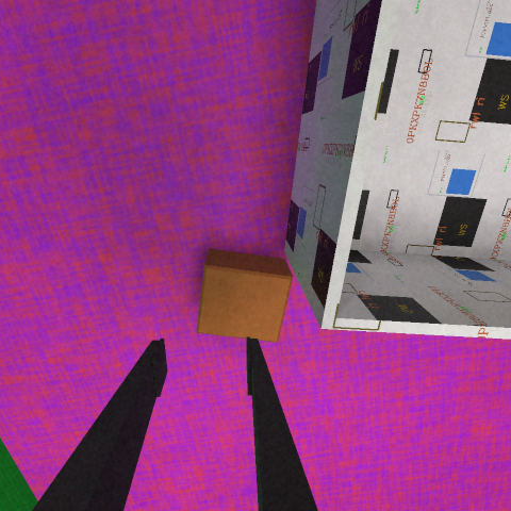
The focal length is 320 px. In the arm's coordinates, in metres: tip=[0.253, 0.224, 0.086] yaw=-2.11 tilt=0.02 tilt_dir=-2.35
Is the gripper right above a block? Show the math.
Block: pixel (243, 295)
Where the gripper would land: (211, 307)
Error right in the image ≈ 0.017 m
Error up in the image ≈ 0.006 m
Image right, in the arm's axes = (cos(yaw), sin(yaw)) = (cos(-2.11), sin(-2.11)) = (-0.513, -0.858)
Image up, in the arm's axes = (-sin(yaw), cos(yaw)) = (0.858, -0.513)
Move = error right × image right + error up × image up = 0.017 × (-0.513, -0.858) + 0.006 × (0.858, -0.513) = (-0.004, -0.018) m
New position = tip + move = (0.253, 0.224) + (-0.004, -0.018) = (0.249, 0.206) m
Distance to move = √((-0.004)² + (-0.018)²) = 0.018 m
Lined up (within 0.02 m)? 0.018 < 0.02, so yes
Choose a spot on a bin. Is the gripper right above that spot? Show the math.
Bin: pixel (441, 168)
Where the gripper would land: (211, 307)
Error right in the image ≈ 0.133 m
Error up in the image ≈ 0.070 m
Image right, in the arm's axes = (cos(yaw), sin(yaw)) = (cos(-2.11), sin(-2.11)) = (-0.513, -0.858)
Image up, in the arm's axes = (-sin(yaw), cos(yaw)) = (0.858, -0.513)
Move = error right × image right + error up × image up = 0.133 × (-0.513, -0.858) + 0.070 × (0.858, -0.513) = (-0.008, -0.150) m
New position = tip + move = (0.253, 0.224) + (-0.008, -0.150) = (0.245, 0.074) m
Distance to move = √((-0.008)² + (-0.150)²) = 0.150 m
Lined up (within 0.02 m)? 0.150 ≥ 0.02, so no
